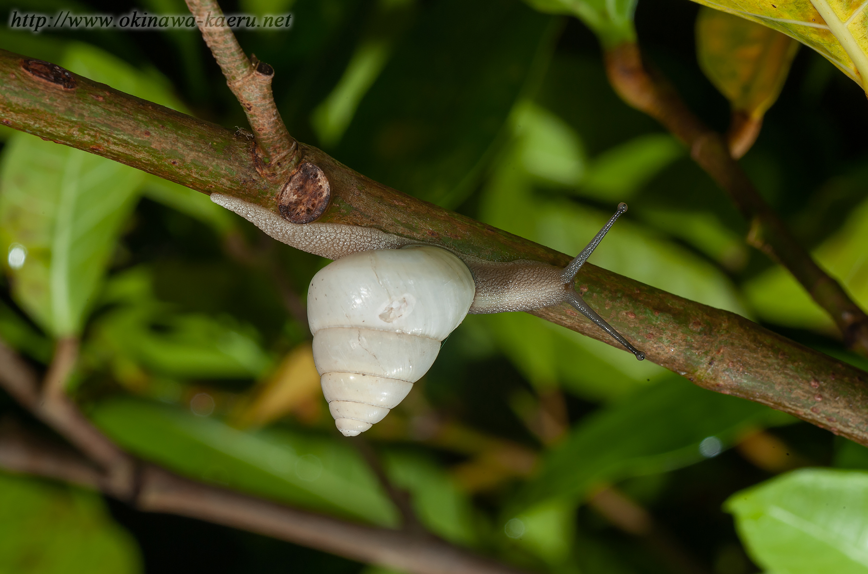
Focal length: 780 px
(1) Which lies at a shorter distance from the camera: the point at (413, 309) or the brown twig located at (61, 367)? Answer in a sentence.
Solution: The point at (413, 309) sits closer.
(2) How distant is the brown twig located at (61, 367) from the yellow leaf located at (743, 68)? Roughly is fine. Tell me briefly.
Solution: Estimated: 141 millimeters.
(3) What is the depth value of the yellow leaf located at (743, 68)? Roughly is fine. Tell me briefly.
Solution: Maybe 132 millimeters.
(4) Depth reading at the white snail shell located at (382, 326)? Roughly is fine. Tell me briefly.
Solution: About 122 millimeters from the camera.
(5) Tell me if the point at (487, 70) is nearer to the camera than 100 millimeters.
Solution: no
(6) Can you tell how far the point at (793, 131) is from the camera? Roughly is fine. Answer in a sentence.
Solution: It's 180 millimeters away.
(7) So how far is the point at (487, 70) from the white snail shell located at (382, 326)? Roughly is fine. Tell me briefly.
Solution: About 60 millimeters, straight-line.
(8) For this image, determine the depth of the point at (445, 413). Roughly is fine. Tell me briefly.
Solution: Roughly 219 millimeters.
